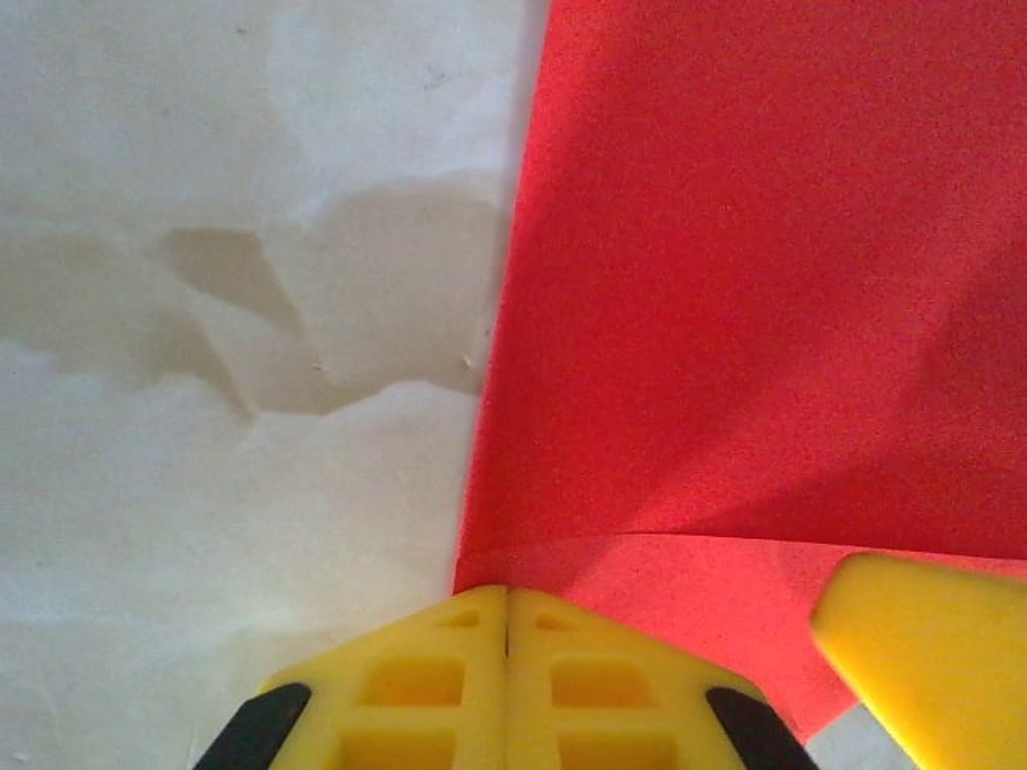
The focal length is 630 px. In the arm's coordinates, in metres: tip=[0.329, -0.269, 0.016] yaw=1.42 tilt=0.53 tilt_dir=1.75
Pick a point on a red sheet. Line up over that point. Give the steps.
Red sheet: at (758, 376)
Going straight down, the gripper lands at: (505, 617)
Offset right in the image ≈ 0.045 m
Offset up in the image ≈ 0.032 m
Image right, in the arm's axes = (cos(yaw), sin(yaw)) = (cos(1.42), sin(1.42)) = (0.150, 0.989)
Image up, in the arm's axes = (-sin(yaw), cos(yaw)) = (-0.989, 0.150)
Move = offset right · image right + offset up · image up = 0.045 · (0.150, 0.989) + 0.032 · (-0.989, 0.150) = (-0.025, 0.049) m
Goal = tip + move = (0.329, -0.269) + (-0.025, 0.049) = (0.304, -0.220) m
Distance to move = √((-0.025)² + 0.049²) = 0.055 m
Lined up before the move (within 0.02 m)? 0.055 ≥ 0.02, so no
